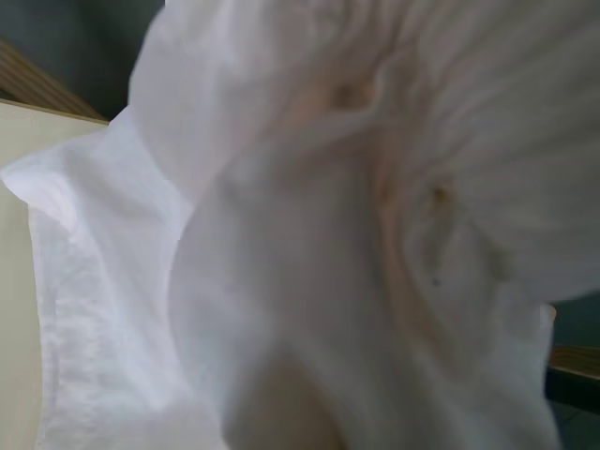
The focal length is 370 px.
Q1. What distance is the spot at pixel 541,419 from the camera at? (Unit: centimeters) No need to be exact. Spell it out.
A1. thirteen centimetres

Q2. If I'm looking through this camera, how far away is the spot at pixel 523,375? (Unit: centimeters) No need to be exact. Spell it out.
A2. thirteen centimetres

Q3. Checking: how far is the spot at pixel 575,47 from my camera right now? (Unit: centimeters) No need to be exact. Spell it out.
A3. eleven centimetres

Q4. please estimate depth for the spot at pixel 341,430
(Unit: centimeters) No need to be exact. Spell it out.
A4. eleven centimetres

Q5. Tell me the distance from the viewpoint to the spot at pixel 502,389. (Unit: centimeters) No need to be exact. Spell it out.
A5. thirteen centimetres

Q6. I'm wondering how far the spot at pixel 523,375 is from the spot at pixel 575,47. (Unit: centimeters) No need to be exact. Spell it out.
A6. eleven centimetres

